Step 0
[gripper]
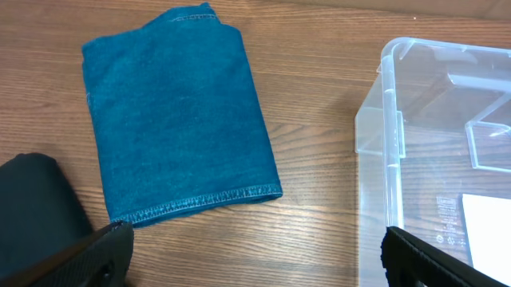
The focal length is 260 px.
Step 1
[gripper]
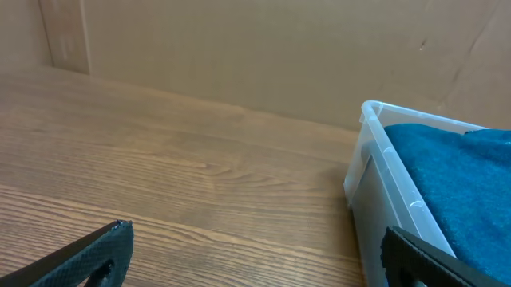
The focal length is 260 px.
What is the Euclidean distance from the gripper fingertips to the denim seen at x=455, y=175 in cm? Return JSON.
{"value_cm": 26}
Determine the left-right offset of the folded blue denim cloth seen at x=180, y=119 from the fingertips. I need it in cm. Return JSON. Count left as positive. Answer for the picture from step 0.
{"left_cm": 10}
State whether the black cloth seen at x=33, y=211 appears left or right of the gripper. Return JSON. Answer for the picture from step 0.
{"value": "left"}
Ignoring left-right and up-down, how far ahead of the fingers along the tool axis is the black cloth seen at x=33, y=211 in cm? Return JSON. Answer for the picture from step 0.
{"value_cm": 17}
